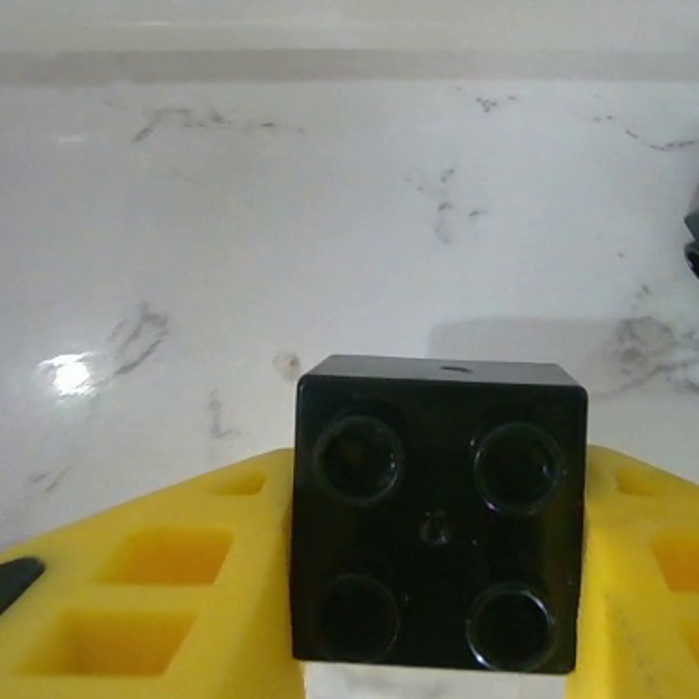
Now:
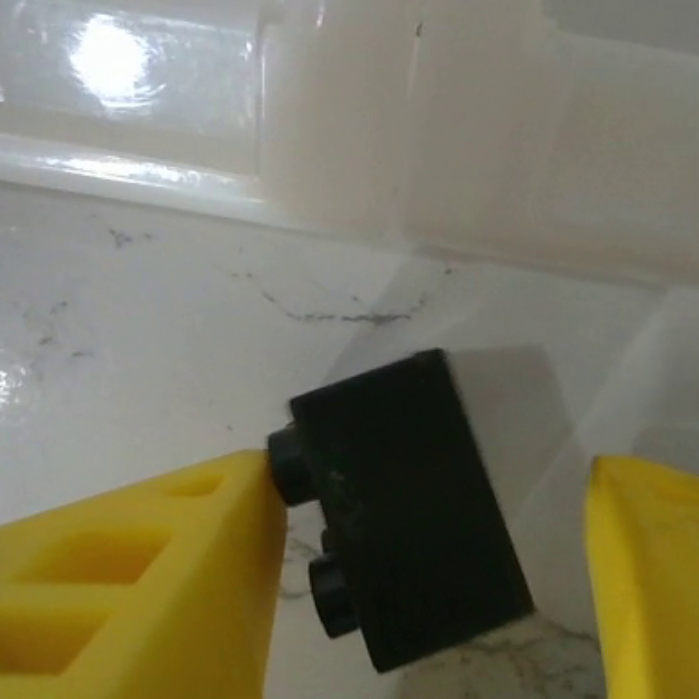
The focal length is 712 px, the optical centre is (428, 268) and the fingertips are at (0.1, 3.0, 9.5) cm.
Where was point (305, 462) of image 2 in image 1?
out of view
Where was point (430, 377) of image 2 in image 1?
out of view
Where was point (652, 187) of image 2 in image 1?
out of view
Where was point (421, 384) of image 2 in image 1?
out of view
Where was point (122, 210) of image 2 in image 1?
[480, 81]
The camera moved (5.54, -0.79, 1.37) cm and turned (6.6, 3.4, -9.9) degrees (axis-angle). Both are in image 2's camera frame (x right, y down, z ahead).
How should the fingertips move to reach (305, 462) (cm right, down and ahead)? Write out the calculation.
In image 1: out of view, so can't triangulate
Estimated depth ~ 8.1 cm
Right of the camera = (x - centre x) * depth / focal length = (305 - 428) * 8.1 / 712 = -1.4 cm
Down from the camera = (y - centre y) * depth / focal length = (462 - 268) * 8.1 / 712 = 2.2 cm
From the fingertips = (right, down, depth) - fingertips = (-1.4, 2.2, 8.1) - (0.1, 3.0, 9.5) = (-1.5, -0.8, -1.4) cm
Between the fingers? maybe
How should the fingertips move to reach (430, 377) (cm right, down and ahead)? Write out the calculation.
In image 1: out of view, so can't triangulate
Estimated depth ~ 8.2 cm
Right of the camera = (x - centre x) * depth / focal length = (430 - 428) * 8.2 / 712 = 0.0 cm
Down from the camera = (y - centre y) * depth / focal length = (377 - 268) * 8.2 / 712 = 1.3 cm
From the fingertips = (right, down, depth) - fingertips = (0.0, 1.3, 8.2) - (0.1, 3.0, 9.5) = (-0.1, -1.7, -1.3) cm
Between the fingers? no
